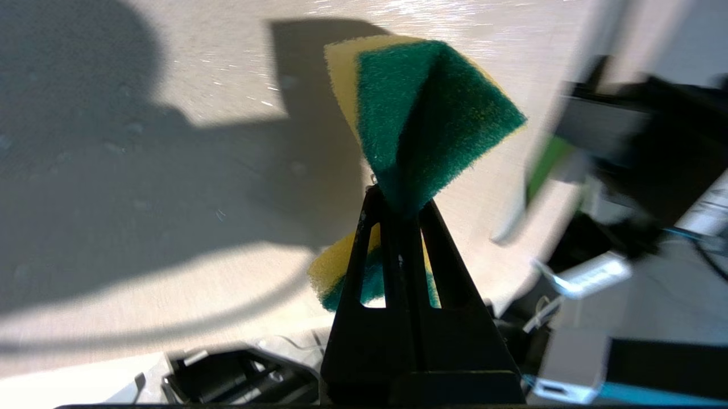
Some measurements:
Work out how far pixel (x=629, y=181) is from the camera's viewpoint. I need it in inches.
6.9
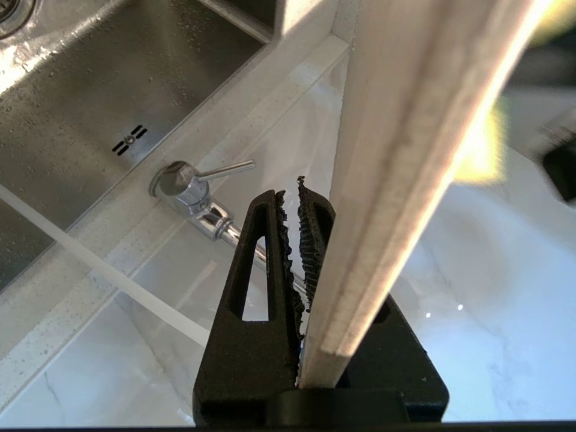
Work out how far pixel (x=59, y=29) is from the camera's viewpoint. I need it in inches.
18.5
